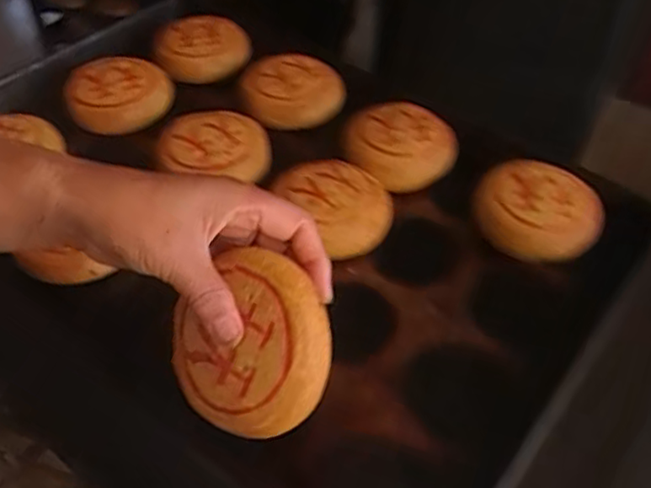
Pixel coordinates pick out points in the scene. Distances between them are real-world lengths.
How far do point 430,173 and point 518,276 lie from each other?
12.6 cm

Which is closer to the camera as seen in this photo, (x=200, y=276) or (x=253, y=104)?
(x=200, y=276)

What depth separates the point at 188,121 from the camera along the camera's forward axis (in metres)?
0.610

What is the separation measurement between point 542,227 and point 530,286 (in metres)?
0.049

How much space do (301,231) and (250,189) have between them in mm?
36

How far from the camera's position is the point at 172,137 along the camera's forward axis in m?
0.609

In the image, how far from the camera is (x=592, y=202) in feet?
1.779

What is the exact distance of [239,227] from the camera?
36.4 centimetres

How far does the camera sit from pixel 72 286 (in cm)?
51.0

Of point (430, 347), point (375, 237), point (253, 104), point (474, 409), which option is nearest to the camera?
point (474, 409)

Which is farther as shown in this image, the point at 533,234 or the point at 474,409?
the point at 533,234

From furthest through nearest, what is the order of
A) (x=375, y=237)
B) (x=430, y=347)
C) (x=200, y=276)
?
(x=375, y=237) → (x=430, y=347) → (x=200, y=276)

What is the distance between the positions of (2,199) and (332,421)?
0.818 ft

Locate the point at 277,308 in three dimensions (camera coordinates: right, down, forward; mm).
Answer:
(-25, 34, 345)

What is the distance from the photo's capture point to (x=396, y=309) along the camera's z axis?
19.95 inches

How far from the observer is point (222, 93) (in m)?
0.688

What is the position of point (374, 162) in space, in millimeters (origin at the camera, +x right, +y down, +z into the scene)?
(45, -74, 599)

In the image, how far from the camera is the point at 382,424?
1.450 feet

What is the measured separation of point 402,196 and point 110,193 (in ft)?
1.010

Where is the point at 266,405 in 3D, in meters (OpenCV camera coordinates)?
(-0.031, 0.085, 0.345)

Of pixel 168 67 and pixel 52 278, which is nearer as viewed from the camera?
pixel 52 278

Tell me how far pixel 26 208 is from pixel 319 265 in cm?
16.0

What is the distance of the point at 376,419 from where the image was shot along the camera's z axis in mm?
445
